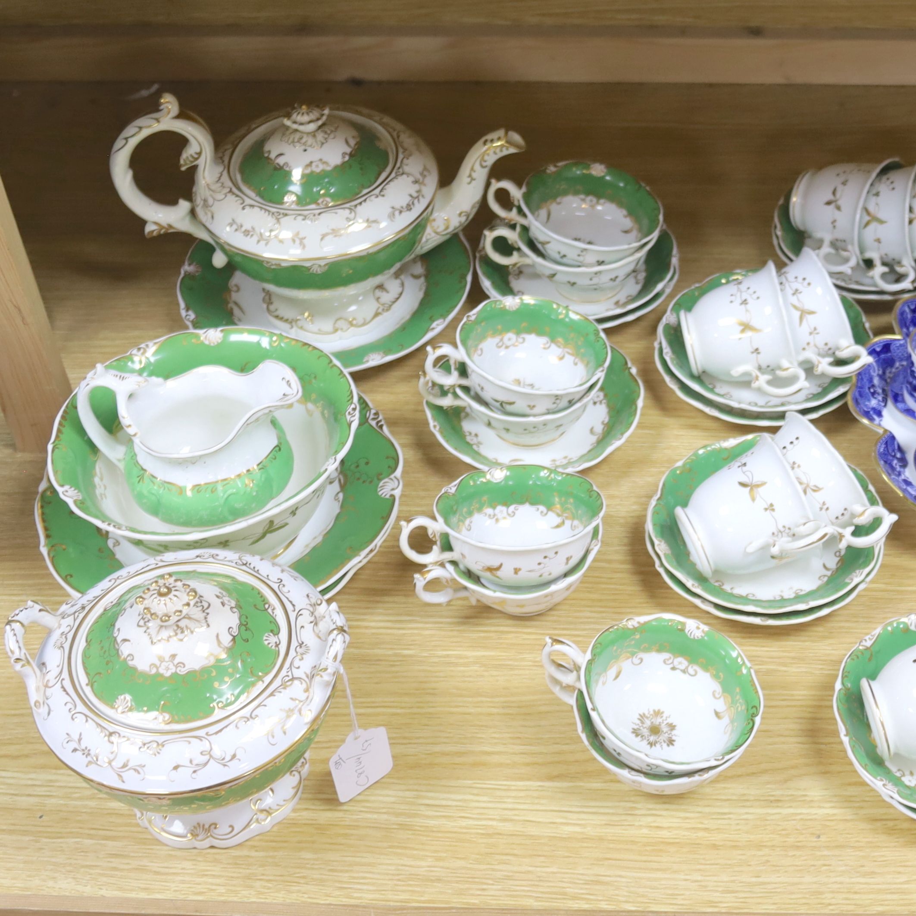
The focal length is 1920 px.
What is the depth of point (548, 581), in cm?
105.3
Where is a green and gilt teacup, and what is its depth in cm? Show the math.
Pixel: (582, 212)
Edges: (487, 198), (661, 224)
Size in the image = √((661 - 487)² + (224 - 198)²) = 176 px
Actual size ≈ 11.7 cm
Distance from the camera = focal length × actual size / size in the image = 1920 × 11.7 / 176 = 127.6 cm
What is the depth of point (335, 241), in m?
1.124
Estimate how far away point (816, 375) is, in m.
1.174
